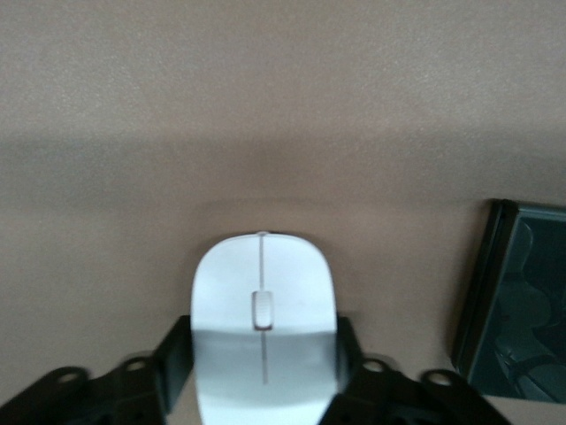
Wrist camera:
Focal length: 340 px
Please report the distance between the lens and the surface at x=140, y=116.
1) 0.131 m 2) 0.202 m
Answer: 1
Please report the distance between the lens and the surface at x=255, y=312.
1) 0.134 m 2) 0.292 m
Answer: 1
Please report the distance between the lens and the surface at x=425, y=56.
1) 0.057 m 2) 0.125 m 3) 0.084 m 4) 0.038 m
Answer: 2
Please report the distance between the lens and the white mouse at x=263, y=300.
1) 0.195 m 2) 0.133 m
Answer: 2
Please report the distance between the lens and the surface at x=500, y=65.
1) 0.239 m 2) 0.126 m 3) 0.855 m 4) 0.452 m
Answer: 2
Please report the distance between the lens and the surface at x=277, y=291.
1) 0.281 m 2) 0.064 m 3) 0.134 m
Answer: 3
